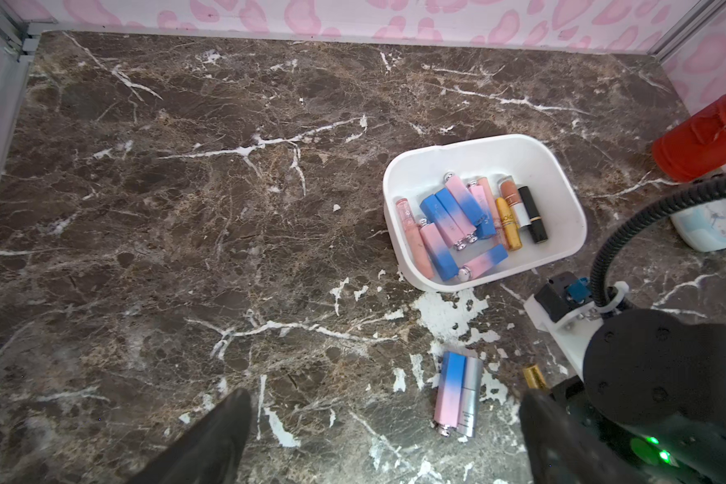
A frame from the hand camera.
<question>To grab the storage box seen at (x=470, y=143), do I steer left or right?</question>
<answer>Right, judging by the image.</answer>
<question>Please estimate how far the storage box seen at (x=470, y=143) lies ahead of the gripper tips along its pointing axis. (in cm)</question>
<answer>Looks like 30.9 centimeters.</answer>
